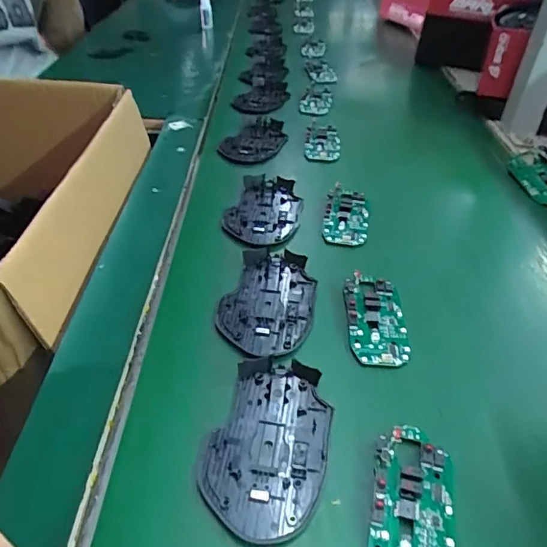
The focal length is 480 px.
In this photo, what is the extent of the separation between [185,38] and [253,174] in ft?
0.880

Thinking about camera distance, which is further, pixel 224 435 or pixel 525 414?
pixel 525 414

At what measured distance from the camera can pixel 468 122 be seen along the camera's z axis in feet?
2.173

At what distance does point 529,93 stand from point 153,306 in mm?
523

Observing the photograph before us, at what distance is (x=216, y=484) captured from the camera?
0.282m

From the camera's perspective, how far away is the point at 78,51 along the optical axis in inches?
24.85

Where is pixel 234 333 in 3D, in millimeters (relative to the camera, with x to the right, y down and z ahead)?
(-30, 46, 369)

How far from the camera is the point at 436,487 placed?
0.281 meters

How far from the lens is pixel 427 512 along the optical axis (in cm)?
27.1

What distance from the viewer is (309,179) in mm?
534

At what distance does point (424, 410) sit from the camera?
33.5 centimetres

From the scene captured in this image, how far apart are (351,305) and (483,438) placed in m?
0.134

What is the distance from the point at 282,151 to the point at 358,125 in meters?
0.143

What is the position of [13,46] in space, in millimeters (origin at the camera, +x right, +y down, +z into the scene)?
(-349, -304, 642)

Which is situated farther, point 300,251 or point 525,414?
point 300,251

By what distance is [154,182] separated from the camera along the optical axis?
50.4cm

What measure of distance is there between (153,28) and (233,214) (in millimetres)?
360

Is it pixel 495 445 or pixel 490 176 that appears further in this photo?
pixel 490 176

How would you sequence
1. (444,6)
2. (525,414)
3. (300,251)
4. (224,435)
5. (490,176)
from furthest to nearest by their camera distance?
(444,6), (490,176), (300,251), (525,414), (224,435)

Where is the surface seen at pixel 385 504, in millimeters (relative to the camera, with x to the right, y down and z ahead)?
(64, 131, 272)

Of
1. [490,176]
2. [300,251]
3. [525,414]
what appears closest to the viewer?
[525,414]

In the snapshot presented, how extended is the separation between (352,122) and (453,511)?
50.5 cm

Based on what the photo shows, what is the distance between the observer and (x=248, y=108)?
0.625m
